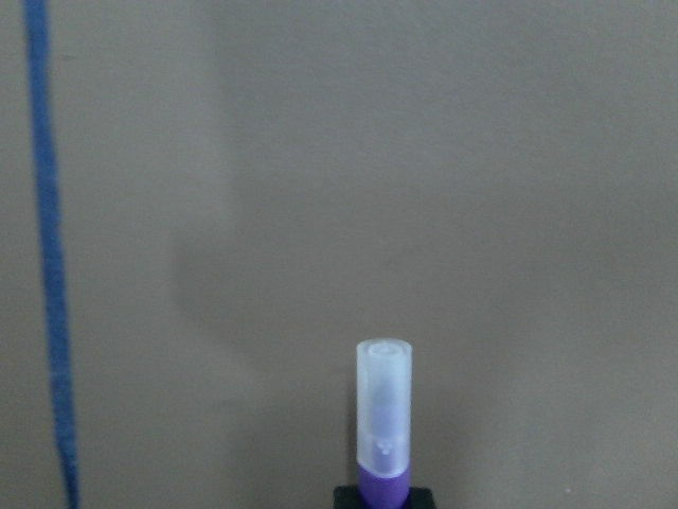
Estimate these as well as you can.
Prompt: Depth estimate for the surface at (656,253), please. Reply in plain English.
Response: I'd say 18.9 cm.

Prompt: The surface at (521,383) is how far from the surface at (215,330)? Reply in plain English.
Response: Roughly 12.9 cm in a straight line.

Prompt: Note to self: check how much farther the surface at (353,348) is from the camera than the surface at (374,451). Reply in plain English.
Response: I'd say 6.0 cm.

